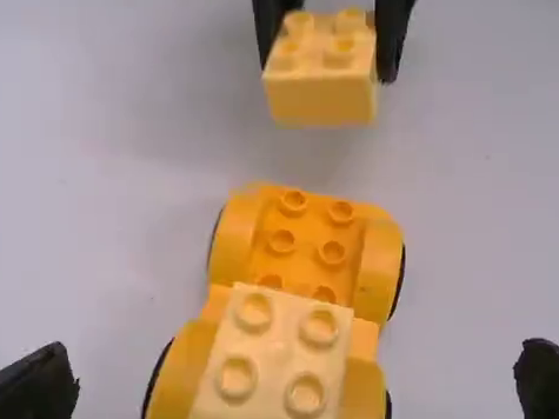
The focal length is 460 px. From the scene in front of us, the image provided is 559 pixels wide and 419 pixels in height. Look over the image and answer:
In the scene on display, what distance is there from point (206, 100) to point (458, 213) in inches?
4.82

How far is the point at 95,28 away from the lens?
0.242 metres

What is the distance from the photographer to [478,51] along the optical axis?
0.247 metres

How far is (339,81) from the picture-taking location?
0.127 metres

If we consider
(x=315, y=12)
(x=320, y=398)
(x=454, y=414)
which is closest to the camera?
(x=320, y=398)

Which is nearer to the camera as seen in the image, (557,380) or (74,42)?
(557,380)

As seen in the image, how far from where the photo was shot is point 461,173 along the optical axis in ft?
0.641

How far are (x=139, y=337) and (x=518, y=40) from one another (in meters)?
0.252

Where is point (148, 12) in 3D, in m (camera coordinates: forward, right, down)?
(0.253, -0.072, -0.109)

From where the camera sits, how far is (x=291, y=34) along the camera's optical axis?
0.141 meters

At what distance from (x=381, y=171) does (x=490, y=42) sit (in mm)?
123

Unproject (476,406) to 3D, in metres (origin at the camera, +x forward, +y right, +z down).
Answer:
(0.141, 0.061, 0.061)

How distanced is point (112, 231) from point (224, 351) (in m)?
0.083

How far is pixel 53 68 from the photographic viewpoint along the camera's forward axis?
222 millimetres

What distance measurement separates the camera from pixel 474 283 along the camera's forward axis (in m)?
0.166

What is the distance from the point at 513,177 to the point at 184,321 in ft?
0.489

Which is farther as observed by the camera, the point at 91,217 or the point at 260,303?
the point at 91,217

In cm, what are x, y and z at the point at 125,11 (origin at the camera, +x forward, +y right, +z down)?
(25.3, -8.5, -10.9)

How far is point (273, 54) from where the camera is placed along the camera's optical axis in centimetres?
13.5

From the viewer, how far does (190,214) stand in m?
0.177

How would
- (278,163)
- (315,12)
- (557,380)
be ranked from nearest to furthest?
1. (557,380)
2. (278,163)
3. (315,12)

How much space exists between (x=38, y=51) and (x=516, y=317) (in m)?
0.245
